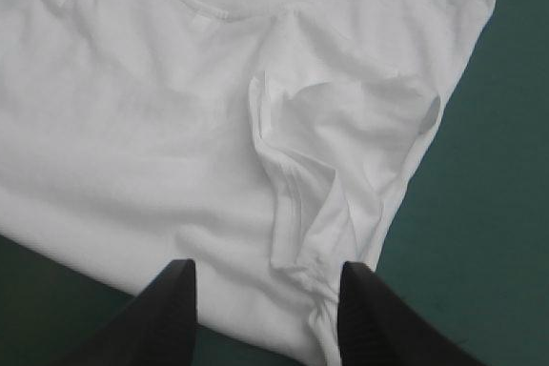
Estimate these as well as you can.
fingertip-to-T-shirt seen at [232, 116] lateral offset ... left: 2.4cm
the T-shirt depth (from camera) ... 34.3cm
